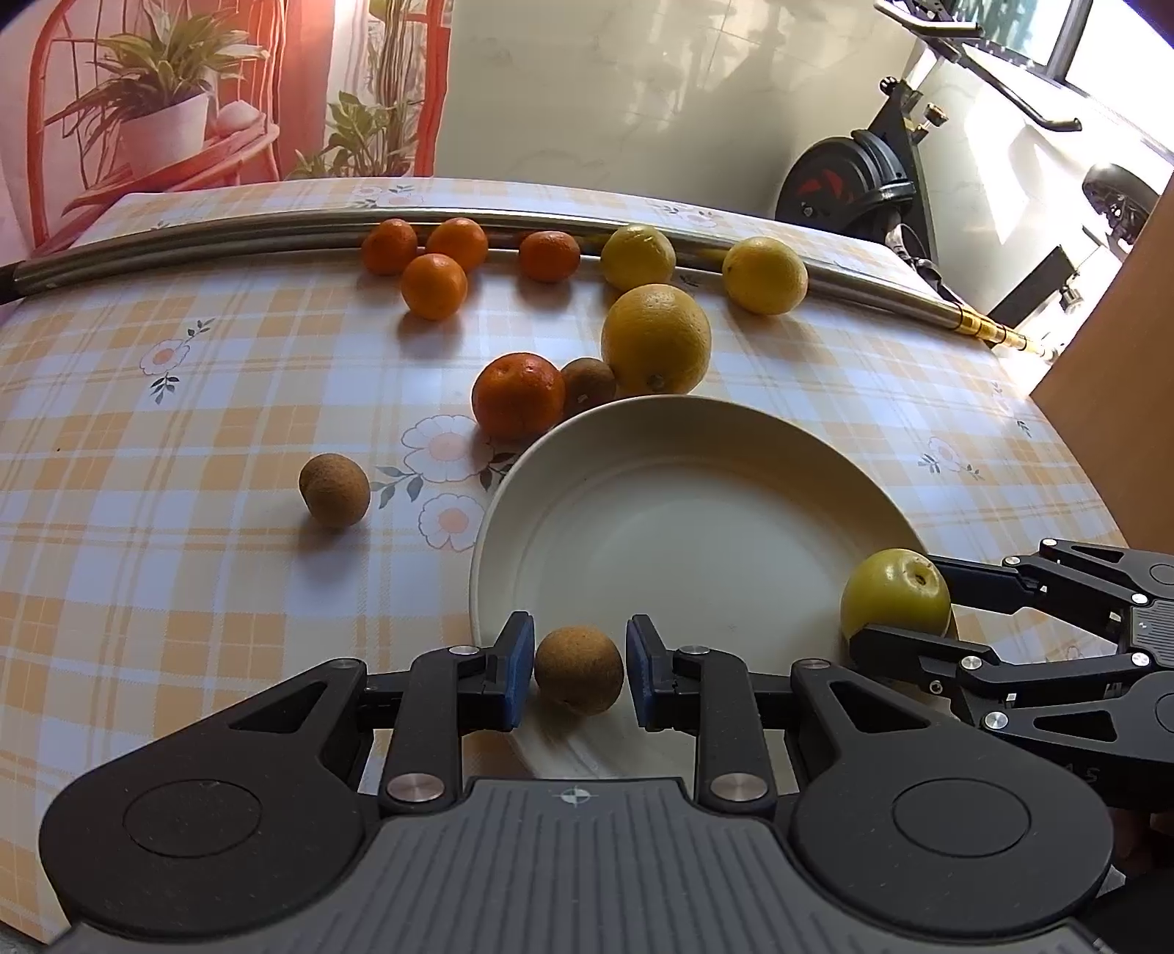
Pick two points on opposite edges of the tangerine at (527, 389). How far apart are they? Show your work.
Actual size ~ 4.0 cm
Edge pixels: (477, 424), (558, 369)
Size in the image = sqrt((558 - 477)**2 + (424 - 369)**2) = 98 px
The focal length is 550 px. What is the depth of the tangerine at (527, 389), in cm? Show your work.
Depth = focal length * actual size / size in the image = 550 * 4.0 / 98 = 22.4 cm
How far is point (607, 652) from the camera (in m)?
0.143
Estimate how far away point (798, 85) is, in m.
1.115
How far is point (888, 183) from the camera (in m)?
0.921
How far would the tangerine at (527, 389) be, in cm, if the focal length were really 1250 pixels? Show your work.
Depth = focal length * actual size / size in the image = 1250 * 4.0 / 98 = 51.0 cm
